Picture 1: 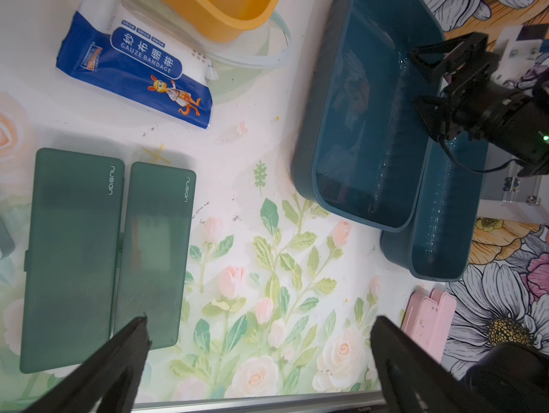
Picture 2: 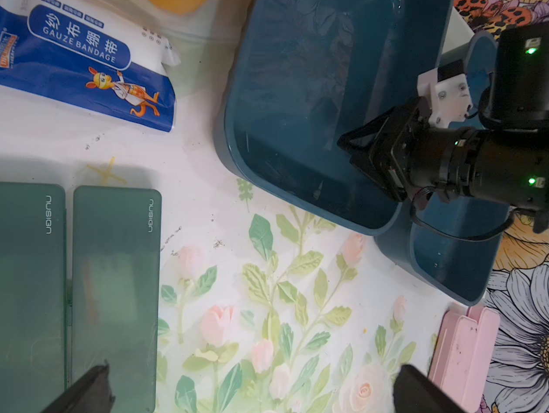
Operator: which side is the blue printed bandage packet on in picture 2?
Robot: Left.
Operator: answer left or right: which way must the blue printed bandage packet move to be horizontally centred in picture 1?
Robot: Right.
